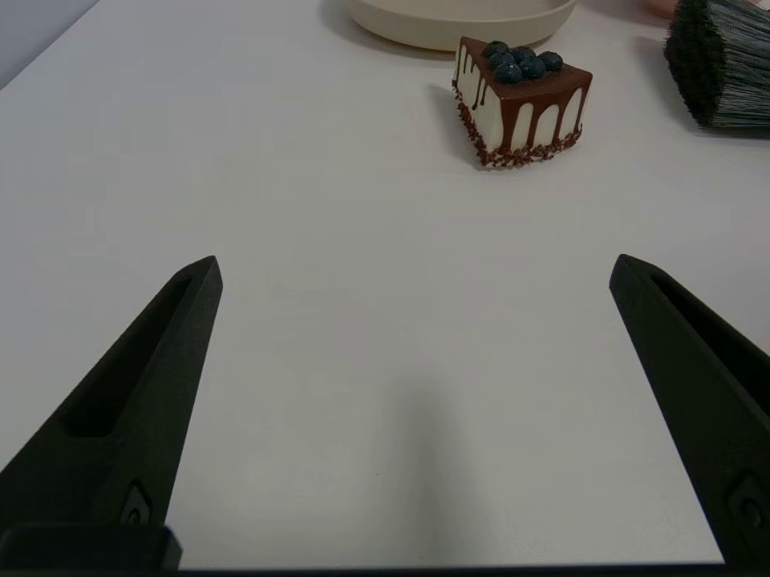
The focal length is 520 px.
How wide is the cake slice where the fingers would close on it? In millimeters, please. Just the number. 79
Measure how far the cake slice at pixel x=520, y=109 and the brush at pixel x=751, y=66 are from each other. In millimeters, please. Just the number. 164
